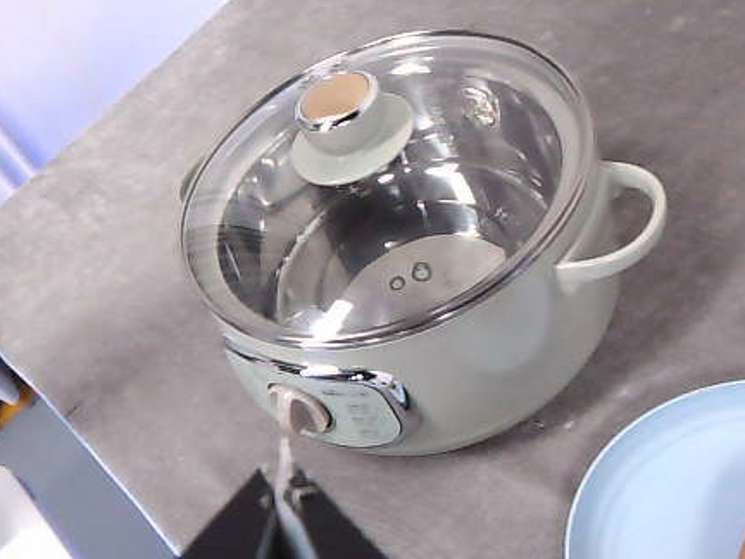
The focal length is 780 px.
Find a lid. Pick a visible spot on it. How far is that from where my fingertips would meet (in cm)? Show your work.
Where the fingertips would meet: pixel (280, 486), depth ≈ 13.4 cm
Lid: pixel (449, 138), depth ≈ 50.6 cm
Ahead = object depth - fingertip depth = 50.6 - 13.4 = 37.2 cm
Right of the fingertips ≈ 11.0 cm
Down from the fingertips ≈ -15.4 cm
Total distance = √(ahead² + right² + down²) = √(37.2² + 11.0² + (-15.4)²) = 41.7 cm
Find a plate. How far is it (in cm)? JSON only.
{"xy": [671, 497], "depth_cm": 40.4}
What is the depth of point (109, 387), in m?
0.625
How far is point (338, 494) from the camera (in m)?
0.490
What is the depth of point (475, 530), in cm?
44.2
